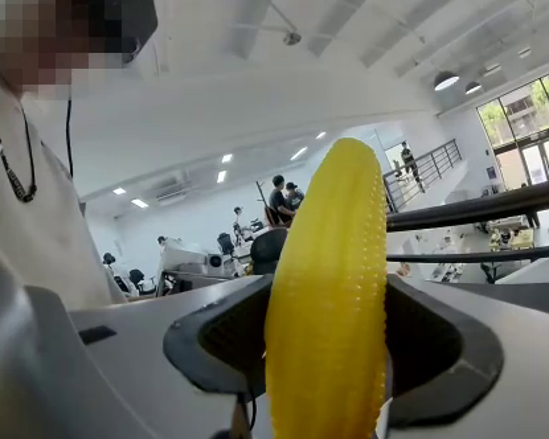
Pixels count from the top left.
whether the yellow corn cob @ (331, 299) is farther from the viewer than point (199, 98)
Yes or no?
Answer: No
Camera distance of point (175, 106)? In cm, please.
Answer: Approximately 207.8 centimetres
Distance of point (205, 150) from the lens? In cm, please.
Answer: Approximately 224.5 centimetres
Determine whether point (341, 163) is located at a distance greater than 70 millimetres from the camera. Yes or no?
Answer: Yes
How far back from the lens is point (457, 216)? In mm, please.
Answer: Approximately 493 millimetres
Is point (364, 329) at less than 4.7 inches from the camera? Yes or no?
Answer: Yes
